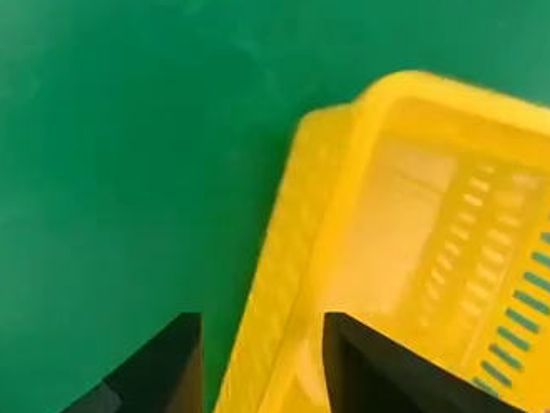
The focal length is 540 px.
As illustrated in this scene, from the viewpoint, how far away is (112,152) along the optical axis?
0.480 ft

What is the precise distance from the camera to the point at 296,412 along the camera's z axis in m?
0.188

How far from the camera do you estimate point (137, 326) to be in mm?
163

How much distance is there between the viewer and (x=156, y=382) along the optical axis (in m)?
0.071

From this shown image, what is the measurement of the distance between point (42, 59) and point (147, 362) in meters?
0.092

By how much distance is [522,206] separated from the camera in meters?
0.168

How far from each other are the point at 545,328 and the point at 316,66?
10.0 cm

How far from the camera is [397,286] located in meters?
0.177

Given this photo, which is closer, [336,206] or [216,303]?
[336,206]

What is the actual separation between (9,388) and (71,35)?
0.105 meters

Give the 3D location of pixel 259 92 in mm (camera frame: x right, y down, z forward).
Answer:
(-5, -32, 157)

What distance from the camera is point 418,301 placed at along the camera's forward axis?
0.584ft

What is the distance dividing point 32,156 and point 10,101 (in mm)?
15

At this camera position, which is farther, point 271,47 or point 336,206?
point 271,47

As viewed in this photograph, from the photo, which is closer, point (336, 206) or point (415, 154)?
point (336, 206)

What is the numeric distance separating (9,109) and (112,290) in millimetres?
59

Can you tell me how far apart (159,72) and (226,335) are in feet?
0.278

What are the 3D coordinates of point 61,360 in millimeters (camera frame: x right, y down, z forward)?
(-66, 47, 158)

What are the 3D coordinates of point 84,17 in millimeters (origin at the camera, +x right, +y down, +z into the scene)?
(-48, -48, 135)

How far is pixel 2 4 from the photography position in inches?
5.03

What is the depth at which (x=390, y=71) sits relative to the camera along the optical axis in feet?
0.552
